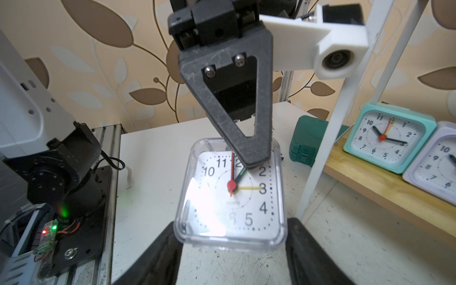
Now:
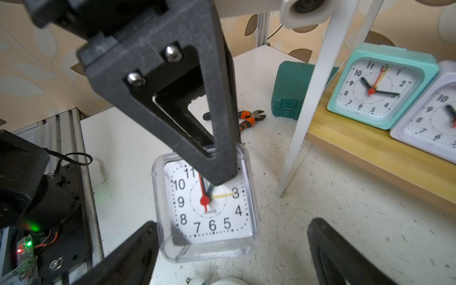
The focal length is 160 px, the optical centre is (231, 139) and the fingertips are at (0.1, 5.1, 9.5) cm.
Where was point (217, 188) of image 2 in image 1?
[244, 180]
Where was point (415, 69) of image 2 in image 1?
[418, 123]
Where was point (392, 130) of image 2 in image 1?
[405, 174]
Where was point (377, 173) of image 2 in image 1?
[395, 210]
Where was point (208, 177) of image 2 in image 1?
[242, 154]
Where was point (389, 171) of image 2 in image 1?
[406, 209]
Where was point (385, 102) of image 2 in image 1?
[395, 149]
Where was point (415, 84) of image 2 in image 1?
[419, 135]
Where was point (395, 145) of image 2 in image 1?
[410, 189]
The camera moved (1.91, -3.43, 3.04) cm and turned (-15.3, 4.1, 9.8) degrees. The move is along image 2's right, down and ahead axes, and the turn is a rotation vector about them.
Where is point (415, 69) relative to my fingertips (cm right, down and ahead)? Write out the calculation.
Match in image 1: (418, 123)
Lens distortion: small, but non-square pixels can throw off triangulation
Depth by eye ~ 12.1 cm
Right of the camera ~ 14.0 cm
Down from the camera ~ -4.9 cm
Offset = (right, down, depth) - fingertips = (14.0, -4.9, 12.1) - (0.1, 5.1, 9.5) = (13.9, -10.0, 2.6) cm
Is that point where the fingertips would close? no
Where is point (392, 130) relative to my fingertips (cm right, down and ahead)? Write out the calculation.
Match in image 1: (405, 174)
Lens distortion: small, but non-square pixels can throw off triangulation
Depth by eye ~ 14.7 cm
Right of the camera = (x - centre x) * depth / focal length = (392 - 231) * 14.7 / 160 = 14.8 cm
Down from the camera = (y - centre y) * depth / focal length = (130 - 139) * 14.7 / 160 = -0.8 cm
Offset = (right, down, depth) - fingertips = (14.8, -0.8, 14.7) - (0.1, 5.1, 9.5) = (14.7, -5.9, 5.2) cm
Is that point where the fingertips would close? no
